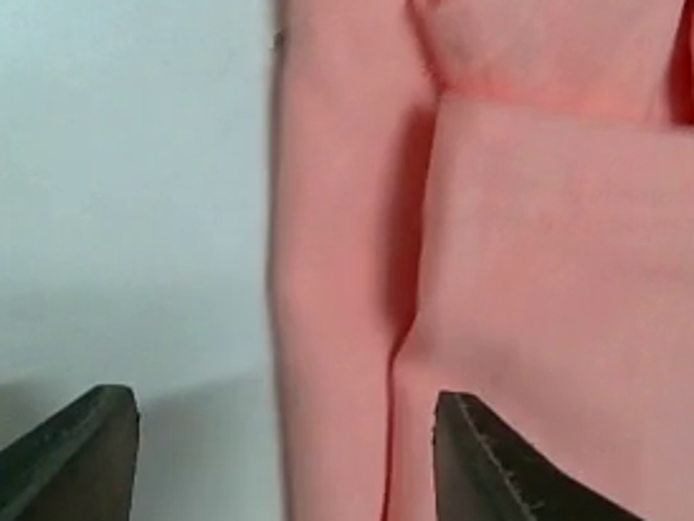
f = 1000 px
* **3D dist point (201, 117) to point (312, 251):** 1.4 in
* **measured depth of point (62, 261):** 6.2 in
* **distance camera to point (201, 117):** 6.8 in
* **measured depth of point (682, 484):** 10.8 in
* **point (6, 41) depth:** 5.8 in
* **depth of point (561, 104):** 9.0 in
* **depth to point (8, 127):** 5.9 in
